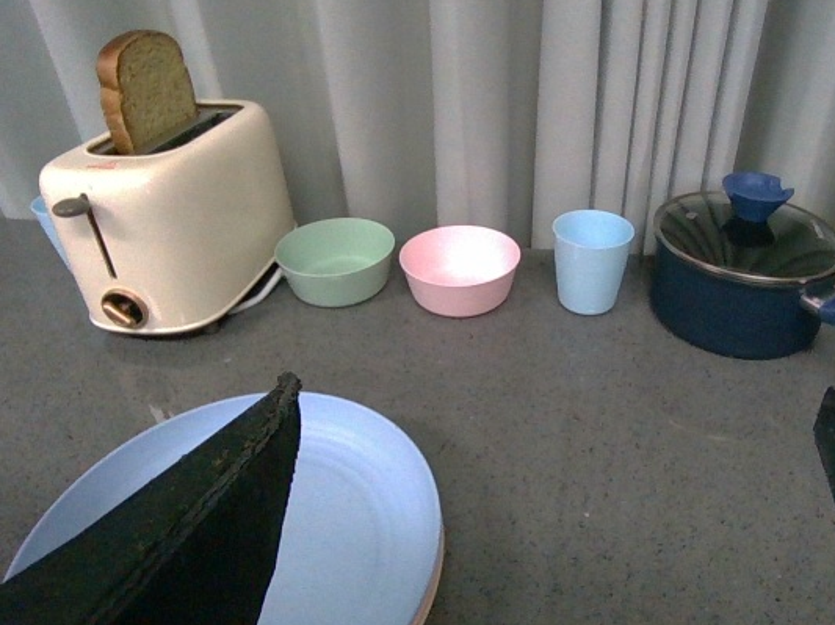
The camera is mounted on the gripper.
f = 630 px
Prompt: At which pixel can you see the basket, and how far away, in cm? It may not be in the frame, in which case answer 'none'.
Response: none

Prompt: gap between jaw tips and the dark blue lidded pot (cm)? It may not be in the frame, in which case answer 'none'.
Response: 44.3

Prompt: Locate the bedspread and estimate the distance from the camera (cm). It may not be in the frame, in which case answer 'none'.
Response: none

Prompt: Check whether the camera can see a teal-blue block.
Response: nope

